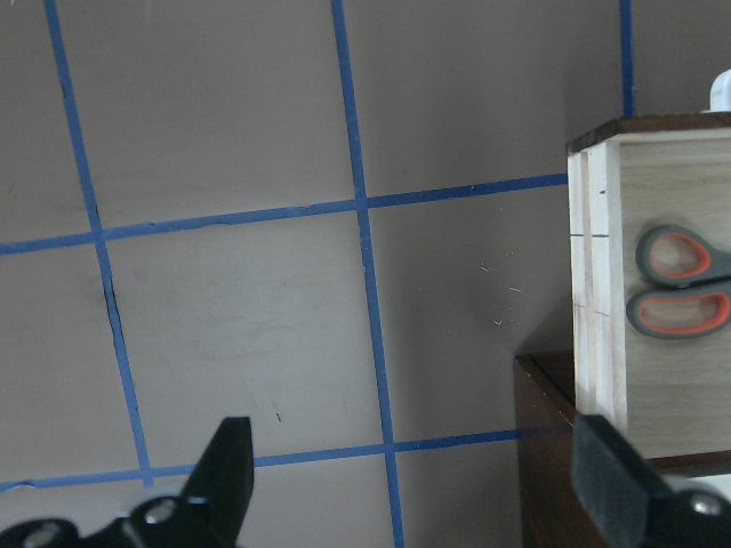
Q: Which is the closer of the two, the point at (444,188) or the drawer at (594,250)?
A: The drawer at (594,250)
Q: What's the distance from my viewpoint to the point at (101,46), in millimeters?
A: 459 mm
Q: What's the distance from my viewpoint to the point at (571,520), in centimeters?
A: 39.7 cm
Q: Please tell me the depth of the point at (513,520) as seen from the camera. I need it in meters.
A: 0.515 m
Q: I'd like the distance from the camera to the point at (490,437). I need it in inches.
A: 19.9 in
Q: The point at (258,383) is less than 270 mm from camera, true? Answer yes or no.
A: No
